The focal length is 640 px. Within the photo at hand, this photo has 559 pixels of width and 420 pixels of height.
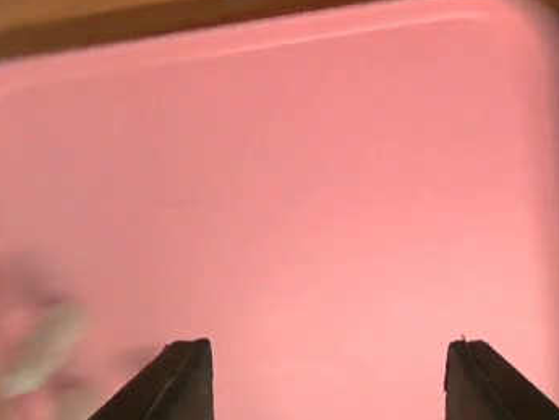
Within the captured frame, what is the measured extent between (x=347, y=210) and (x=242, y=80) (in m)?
0.059

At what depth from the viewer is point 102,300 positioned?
0.793ft

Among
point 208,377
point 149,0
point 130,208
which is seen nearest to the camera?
point 208,377

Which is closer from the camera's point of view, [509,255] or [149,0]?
[149,0]

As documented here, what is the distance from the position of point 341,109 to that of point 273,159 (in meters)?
0.030

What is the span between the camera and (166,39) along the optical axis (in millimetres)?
209

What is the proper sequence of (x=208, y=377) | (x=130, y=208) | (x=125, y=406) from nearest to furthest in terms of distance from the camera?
1. (x=125, y=406)
2. (x=208, y=377)
3. (x=130, y=208)

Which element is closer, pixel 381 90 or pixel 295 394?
pixel 381 90

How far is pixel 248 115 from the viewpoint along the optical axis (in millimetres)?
218

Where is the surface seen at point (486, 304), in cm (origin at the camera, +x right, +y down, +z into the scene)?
(7.9, 3.5, 23.9)

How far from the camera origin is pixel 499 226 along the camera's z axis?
228mm

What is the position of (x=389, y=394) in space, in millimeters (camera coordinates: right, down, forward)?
(44, 72, 253)

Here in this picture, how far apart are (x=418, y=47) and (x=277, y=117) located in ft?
0.176

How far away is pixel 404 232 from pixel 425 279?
2.1 centimetres

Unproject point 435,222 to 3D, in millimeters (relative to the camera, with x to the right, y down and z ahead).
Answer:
(57, 5, 229)

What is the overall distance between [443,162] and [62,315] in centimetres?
15.0

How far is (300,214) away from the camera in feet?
0.752

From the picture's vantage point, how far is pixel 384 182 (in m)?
0.224

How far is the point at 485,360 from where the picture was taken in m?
0.081

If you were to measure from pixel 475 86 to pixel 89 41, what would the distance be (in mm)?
131

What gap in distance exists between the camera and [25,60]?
8.42 inches

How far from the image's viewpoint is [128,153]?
0.223m

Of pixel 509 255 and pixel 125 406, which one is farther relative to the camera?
pixel 509 255
